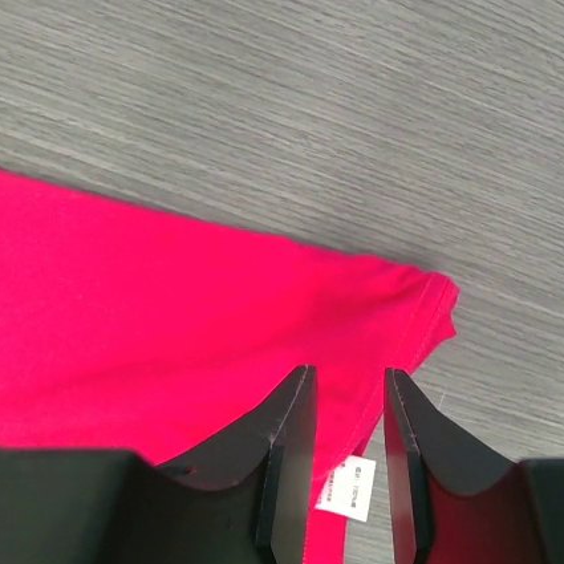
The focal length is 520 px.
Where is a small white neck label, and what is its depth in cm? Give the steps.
Location: (345, 496)
Endpoints: (341, 514), (357, 456)
Apparent size = √((357 - 341)² + (514 - 456)²) = 60 px
Physical size ≈ 2.7 cm
Depth = focal length · physical size / apparent size = 520 · 2.7 / 60 = 23.4 cm
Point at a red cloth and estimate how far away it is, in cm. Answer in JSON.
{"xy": [97, 321], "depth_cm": 20.9}
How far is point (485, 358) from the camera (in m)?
0.236
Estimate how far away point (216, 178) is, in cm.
21.5
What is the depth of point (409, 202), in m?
0.227
